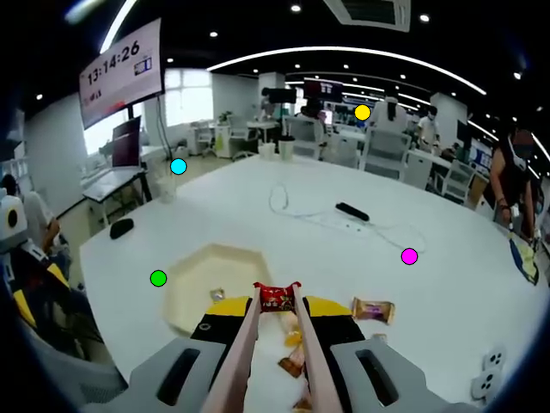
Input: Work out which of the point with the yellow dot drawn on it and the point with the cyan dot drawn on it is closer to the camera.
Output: The point with the cyan dot drawn on it
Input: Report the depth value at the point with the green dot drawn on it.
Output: Approximately 0.307 metres
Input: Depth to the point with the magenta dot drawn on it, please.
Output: Approximately 0.371 metres
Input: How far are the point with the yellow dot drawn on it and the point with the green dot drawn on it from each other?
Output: Approximately 6.342 metres
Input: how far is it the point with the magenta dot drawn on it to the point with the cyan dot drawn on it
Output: Approximately 4.274 metres
